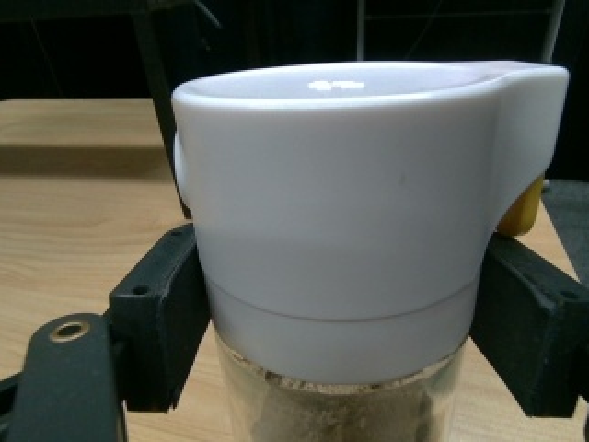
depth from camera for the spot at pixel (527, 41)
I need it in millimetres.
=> 1344mm.
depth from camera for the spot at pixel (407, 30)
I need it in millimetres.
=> 1486mm.
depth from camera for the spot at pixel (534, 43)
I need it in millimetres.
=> 1337mm.
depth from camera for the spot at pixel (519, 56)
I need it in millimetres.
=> 1377mm.
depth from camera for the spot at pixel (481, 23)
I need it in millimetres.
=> 1373mm.
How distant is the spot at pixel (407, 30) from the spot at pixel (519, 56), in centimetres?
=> 40.4cm.
